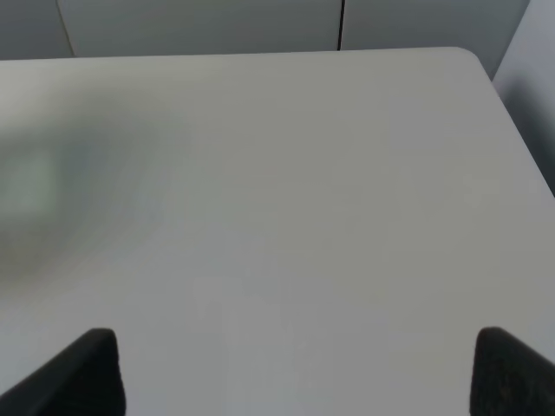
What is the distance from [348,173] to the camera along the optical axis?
1.628 feet

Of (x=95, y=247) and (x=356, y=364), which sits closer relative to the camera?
(x=356, y=364)

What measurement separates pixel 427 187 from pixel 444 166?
3.6 cm

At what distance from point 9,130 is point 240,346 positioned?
0.324m

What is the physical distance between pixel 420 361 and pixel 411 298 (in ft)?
0.166

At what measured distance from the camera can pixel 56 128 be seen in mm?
522

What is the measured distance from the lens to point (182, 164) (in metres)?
0.496

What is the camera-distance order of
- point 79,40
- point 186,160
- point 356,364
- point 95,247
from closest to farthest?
point 356,364 < point 95,247 < point 186,160 < point 79,40

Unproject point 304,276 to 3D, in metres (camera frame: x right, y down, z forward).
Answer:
(0.020, 0.053, 0.418)

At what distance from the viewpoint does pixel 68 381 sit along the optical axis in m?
0.095

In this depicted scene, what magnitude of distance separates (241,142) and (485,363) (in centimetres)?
42.8

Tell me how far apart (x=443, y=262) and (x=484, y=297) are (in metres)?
0.041

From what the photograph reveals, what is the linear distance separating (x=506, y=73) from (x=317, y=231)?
0.444 meters

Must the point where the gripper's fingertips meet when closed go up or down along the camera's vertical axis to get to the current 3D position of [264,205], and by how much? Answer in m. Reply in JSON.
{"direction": "up", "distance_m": 0.032}

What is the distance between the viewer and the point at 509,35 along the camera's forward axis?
0.709m

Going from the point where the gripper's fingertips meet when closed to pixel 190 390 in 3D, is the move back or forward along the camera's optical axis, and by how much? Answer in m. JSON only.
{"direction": "forward", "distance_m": 0.238}

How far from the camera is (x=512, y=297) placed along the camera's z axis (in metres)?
0.416

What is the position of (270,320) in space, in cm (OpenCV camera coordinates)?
(-0.7, 8.3, 39.3)

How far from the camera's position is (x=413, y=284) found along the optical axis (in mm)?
419

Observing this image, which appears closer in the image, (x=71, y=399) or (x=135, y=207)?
(x=71, y=399)

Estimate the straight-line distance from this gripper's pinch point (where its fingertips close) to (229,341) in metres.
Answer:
0.272

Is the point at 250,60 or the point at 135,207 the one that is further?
the point at 250,60

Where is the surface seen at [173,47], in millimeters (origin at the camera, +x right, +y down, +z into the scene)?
(-142, -216, 709)

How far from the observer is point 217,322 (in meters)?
0.389

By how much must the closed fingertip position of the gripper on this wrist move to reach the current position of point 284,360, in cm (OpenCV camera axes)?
(0.1, 7.8, 25.3)

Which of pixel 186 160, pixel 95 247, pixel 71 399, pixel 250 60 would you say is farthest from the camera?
pixel 250 60

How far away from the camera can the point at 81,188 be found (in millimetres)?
469
